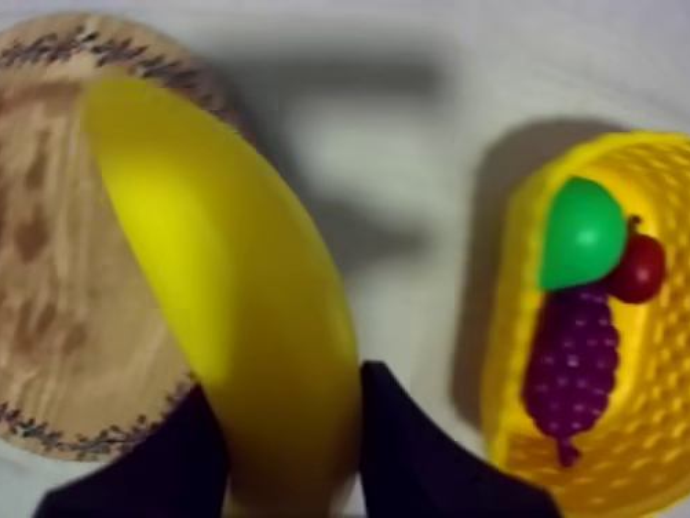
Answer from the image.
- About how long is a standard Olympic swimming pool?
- 50 metres
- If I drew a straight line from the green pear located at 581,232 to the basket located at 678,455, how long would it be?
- 175 mm
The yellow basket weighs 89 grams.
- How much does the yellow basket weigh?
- 89 grams
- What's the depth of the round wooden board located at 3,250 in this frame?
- 315 mm
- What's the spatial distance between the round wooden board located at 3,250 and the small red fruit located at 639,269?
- 423 mm
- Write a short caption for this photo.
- A gripper holding a banana between a wooden board and a fruit basket.
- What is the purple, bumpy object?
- A bunch of toy grapes
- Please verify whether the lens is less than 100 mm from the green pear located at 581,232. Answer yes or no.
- no
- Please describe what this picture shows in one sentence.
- A dark gripper holds a yellow banana above a pale surface, with a round wooden board on the left and a yellow basket of colourful toy fruit on the right.
